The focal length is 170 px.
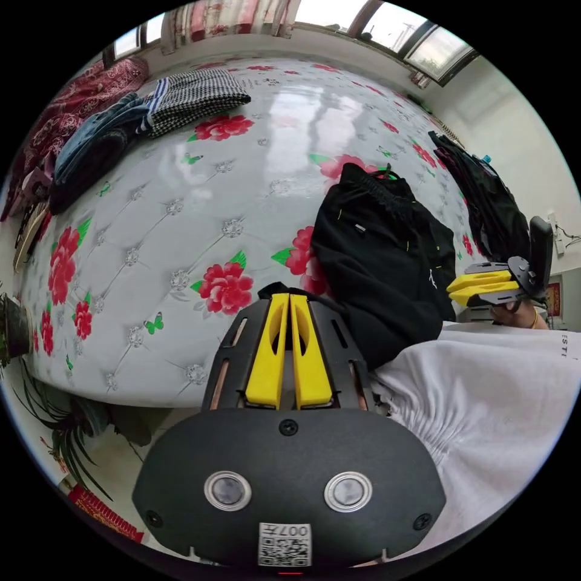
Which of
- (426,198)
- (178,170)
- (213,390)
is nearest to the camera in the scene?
(213,390)

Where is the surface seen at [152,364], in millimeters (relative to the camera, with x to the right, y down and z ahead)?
(-213, 106, 192)

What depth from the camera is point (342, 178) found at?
265 mm

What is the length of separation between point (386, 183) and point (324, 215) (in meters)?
0.20

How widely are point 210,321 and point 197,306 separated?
1.18 inches

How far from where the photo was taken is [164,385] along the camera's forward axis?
0.19 m

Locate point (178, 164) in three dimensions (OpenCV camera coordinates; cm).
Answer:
(-23.3, -26.6, 23.8)

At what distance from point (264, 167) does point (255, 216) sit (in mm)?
118

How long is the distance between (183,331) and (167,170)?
32.2cm

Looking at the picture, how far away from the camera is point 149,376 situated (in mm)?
188

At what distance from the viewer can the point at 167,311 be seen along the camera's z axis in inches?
8.29

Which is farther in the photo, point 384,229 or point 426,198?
point 426,198

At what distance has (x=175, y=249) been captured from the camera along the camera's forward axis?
0.22 metres

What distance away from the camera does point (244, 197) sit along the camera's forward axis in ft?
0.83

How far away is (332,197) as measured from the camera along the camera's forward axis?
0.26 m

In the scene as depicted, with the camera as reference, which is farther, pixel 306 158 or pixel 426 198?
pixel 426 198

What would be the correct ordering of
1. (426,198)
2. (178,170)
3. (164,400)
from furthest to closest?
(426,198) → (178,170) → (164,400)

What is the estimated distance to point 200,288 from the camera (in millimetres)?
226

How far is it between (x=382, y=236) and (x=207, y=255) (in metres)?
0.29

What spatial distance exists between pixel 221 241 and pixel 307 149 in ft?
0.94

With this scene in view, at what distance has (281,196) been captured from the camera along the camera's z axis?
26.7cm

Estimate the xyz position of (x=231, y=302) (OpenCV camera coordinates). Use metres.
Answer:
(-0.087, 0.010, 0.232)

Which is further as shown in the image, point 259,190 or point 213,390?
point 259,190
